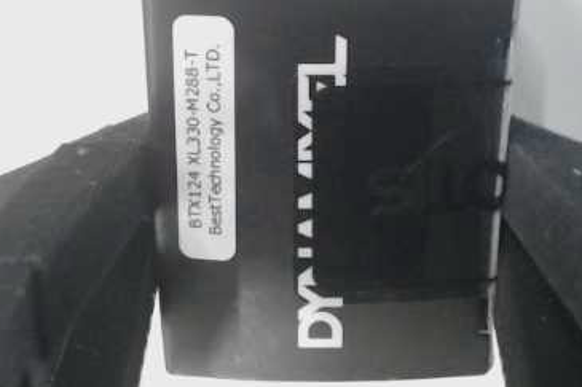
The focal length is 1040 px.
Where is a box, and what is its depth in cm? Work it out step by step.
Pixel: (329, 51)
Edge pixels: (153, 147), (504, 147)
Size in the image = 504 - 153 = 351 px
True size: about 4.4 cm
Depth = focal length * true size / size in the image = 1040 * 4.4 / 351 = 13.0 cm
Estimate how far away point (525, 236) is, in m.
0.12
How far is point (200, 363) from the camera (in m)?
0.14
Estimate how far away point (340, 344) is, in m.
0.14
